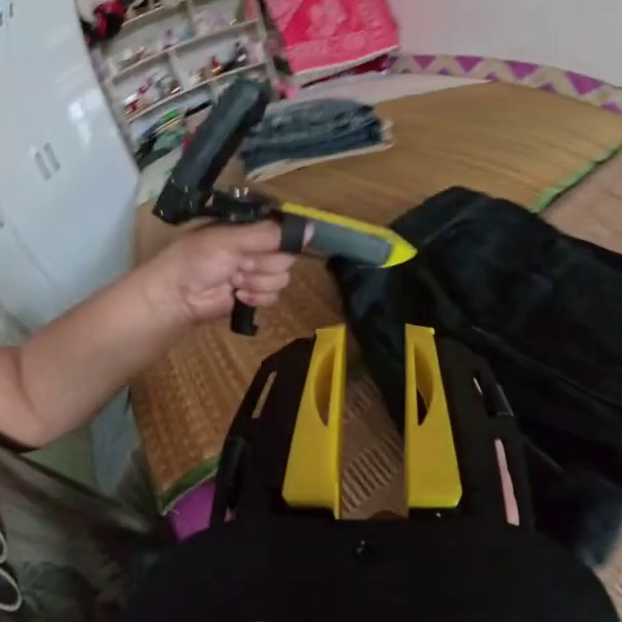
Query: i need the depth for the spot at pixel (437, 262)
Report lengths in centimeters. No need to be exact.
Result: Somewhere near 51 centimeters.
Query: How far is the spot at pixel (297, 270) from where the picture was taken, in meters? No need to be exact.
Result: 0.65 meters from the camera.
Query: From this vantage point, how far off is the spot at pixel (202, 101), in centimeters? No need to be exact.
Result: 278 centimeters from the camera.
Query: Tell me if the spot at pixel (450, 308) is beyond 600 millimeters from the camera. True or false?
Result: false
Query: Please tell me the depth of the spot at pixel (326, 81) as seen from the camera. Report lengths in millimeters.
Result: The depth is 2639 millimeters.
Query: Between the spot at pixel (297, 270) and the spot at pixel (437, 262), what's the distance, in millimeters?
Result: Just about 307 millimeters.
